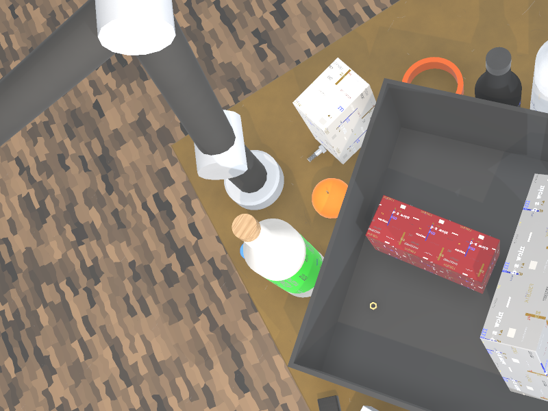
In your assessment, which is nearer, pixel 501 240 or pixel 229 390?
pixel 501 240

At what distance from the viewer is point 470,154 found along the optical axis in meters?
1.147

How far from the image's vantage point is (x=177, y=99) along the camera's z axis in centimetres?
85.3

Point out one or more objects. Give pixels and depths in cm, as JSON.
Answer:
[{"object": "bottle", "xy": [279, 253], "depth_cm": 96.1}, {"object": "box", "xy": [433, 244], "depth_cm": 102.8}]

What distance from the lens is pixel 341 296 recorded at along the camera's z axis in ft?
3.661

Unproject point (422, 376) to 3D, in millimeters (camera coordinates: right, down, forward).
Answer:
(208, 239, 1083)

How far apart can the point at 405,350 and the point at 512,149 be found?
0.327 meters

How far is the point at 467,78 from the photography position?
1181 millimetres

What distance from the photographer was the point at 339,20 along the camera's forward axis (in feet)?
6.671

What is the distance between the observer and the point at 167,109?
6.896ft

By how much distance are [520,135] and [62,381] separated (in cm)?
138.5

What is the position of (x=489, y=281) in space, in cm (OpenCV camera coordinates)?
(30.4, 10.7, 109.2)

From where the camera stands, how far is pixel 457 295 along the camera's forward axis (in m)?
1.099

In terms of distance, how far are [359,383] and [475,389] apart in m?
0.160

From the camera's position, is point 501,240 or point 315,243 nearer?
point 501,240

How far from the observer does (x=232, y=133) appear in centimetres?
101.9

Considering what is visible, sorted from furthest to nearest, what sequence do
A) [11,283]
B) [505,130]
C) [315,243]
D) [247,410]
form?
[11,283] → [247,410] → [315,243] → [505,130]

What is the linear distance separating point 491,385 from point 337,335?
0.735 feet
